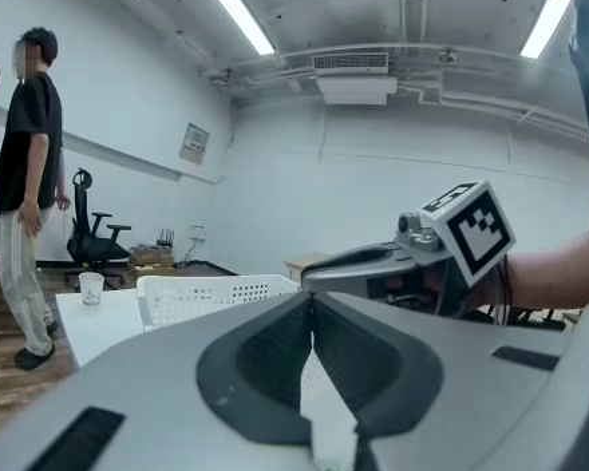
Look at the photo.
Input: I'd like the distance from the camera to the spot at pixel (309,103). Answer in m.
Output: 2.68 meters.
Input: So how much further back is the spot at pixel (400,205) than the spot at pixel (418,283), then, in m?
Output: 2.10 meters.
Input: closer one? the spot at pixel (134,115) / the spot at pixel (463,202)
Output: The spot at pixel (463,202).
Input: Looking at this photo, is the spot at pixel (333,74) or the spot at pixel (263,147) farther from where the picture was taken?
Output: The spot at pixel (263,147).
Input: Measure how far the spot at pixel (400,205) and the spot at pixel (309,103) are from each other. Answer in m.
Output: 2.04 meters.
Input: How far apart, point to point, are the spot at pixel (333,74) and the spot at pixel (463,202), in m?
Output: 2.56 meters.
